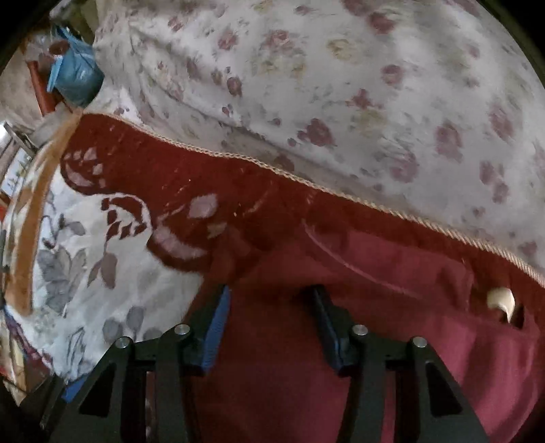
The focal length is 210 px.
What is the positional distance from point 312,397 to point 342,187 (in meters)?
0.17

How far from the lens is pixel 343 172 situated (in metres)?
0.17

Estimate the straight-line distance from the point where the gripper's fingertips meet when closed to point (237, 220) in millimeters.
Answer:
78

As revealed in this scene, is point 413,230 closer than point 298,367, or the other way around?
point 298,367

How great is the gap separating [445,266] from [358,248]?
0.07 m

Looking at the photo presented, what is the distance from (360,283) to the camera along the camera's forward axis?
0.12m

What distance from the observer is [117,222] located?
0.756 feet

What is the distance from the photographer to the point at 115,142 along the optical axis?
0.24 metres

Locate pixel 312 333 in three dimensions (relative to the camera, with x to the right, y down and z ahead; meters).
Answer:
(0.025, 0.056, 0.108)

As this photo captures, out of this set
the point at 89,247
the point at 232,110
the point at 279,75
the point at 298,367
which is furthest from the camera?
the point at 89,247

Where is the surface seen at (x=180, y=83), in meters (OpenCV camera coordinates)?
(-0.110, -0.188, 0.192)

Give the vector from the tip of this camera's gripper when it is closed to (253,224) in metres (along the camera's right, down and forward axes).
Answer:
(-0.014, -0.045, 0.049)

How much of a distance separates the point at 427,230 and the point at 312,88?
160 mm

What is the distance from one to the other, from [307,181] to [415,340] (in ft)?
0.56

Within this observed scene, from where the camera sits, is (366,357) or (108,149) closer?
(366,357)

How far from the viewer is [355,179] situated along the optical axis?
17.2 centimetres

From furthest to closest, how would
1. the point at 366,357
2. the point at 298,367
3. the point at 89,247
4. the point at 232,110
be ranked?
the point at 89,247 → the point at 232,110 → the point at 298,367 → the point at 366,357

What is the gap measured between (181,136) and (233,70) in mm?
128

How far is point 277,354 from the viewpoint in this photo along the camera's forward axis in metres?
0.10

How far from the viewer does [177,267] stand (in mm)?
162

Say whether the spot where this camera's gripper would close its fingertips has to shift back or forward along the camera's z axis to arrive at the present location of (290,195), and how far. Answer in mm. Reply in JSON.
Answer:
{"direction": "forward", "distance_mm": 65}

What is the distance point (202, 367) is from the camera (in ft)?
0.21

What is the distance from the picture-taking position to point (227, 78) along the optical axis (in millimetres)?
167

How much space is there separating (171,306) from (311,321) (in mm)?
106

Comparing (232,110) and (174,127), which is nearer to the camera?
(232,110)

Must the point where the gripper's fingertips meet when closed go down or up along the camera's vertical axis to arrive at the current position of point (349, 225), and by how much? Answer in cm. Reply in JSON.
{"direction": "up", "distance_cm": 4.5}

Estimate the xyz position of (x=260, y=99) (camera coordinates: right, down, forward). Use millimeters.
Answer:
(-8, -127, 167)
